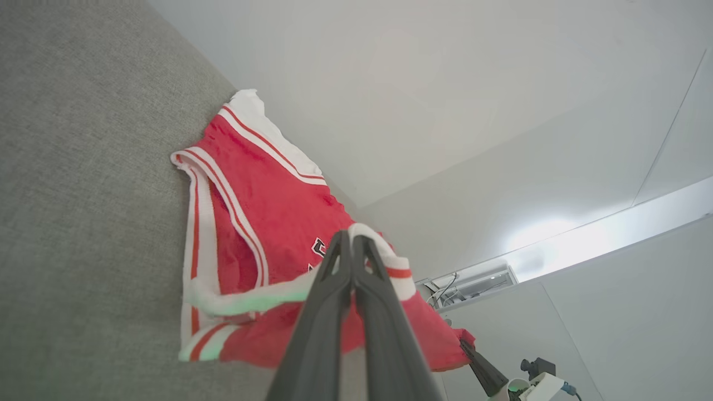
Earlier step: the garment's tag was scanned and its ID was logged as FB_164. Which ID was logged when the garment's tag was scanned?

The logged ID was FB_164.

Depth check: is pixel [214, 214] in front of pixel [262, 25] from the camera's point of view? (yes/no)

Yes.

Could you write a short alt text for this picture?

A wrist camera looks past dark gripper fingers at a red and white striped garment on a grey surface.

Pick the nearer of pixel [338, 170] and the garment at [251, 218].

garment at [251, 218]

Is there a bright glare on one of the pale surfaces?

Yes, there is.

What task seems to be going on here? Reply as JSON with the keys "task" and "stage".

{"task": "handling or folding a garment", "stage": "in progress"}

